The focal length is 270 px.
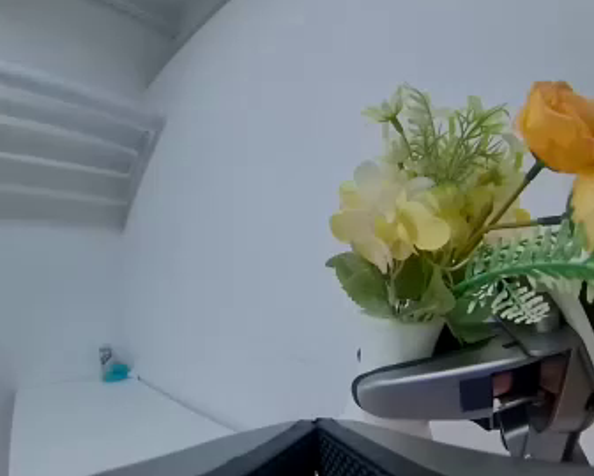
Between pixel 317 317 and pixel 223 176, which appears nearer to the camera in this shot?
pixel 317 317

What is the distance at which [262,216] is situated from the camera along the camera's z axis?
673mm

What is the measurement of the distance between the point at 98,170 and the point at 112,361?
1025mm

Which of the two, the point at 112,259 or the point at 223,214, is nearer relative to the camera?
the point at 223,214

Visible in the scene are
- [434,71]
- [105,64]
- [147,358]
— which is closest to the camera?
[434,71]

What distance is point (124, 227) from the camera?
1.331 meters

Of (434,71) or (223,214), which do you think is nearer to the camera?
(434,71)

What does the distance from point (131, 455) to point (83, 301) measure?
0.960 m

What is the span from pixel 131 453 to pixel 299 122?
93.3 centimetres

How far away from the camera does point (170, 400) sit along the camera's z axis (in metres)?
0.826

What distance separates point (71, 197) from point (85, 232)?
19.9 cm

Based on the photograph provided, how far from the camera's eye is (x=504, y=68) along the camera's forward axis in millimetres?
395

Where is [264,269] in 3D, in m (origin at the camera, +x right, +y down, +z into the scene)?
(-0.080, 0.077, 0.646)

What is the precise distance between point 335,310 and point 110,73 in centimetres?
174.2

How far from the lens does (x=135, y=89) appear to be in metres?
1.380

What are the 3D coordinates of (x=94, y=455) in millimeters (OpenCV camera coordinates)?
(-516, 514, 435)

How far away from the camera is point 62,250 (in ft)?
3.588

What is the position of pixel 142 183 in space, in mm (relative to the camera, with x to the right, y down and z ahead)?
(-753, -286, 1226)

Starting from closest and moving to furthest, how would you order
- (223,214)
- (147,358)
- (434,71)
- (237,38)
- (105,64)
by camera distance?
(434,71), (223,214), (237,38), (147,358), (105,64)

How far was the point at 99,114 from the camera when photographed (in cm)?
106.7

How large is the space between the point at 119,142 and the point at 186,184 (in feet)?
2.147

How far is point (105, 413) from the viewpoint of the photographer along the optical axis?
673 millimetres

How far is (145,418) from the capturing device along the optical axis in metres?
0.683
